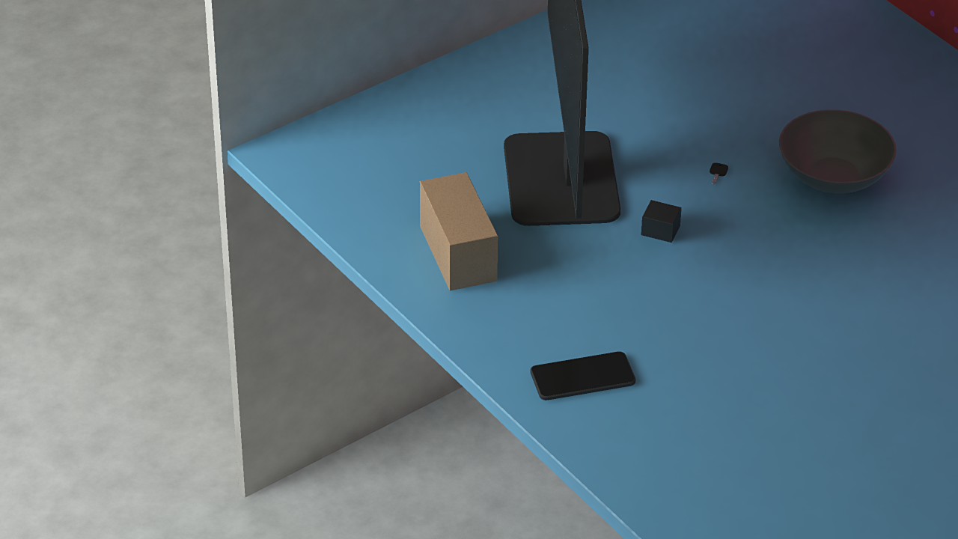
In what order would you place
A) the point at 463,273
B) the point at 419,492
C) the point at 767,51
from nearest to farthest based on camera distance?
the point at 463,273
the point at 767,51
the point at 419,492

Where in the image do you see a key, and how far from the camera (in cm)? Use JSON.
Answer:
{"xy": [718, 171], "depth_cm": 443.6}

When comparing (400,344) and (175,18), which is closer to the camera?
(400,344)

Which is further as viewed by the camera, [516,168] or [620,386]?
[516,168]

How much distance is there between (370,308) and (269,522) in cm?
42.0

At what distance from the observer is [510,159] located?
14.577 feet

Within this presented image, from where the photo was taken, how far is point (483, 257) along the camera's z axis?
4.200 meters

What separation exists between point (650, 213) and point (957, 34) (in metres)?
0.715

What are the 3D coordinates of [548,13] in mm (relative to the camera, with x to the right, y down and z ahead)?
(112, -408, 4483)

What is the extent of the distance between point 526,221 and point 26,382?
1.293 meters

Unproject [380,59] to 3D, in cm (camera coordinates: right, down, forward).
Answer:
(-16.0, -34.2, 457.2)

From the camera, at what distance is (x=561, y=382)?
4064 millimetres

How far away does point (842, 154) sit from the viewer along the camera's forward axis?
14.649 ft

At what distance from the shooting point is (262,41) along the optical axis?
4381mm

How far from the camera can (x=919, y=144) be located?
176.93 inches

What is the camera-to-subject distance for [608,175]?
173.79 inches

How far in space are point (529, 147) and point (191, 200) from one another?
1.310 meters

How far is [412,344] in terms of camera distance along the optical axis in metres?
5.040

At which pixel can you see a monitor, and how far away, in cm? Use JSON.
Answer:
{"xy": [557, 156], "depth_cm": 445.0}
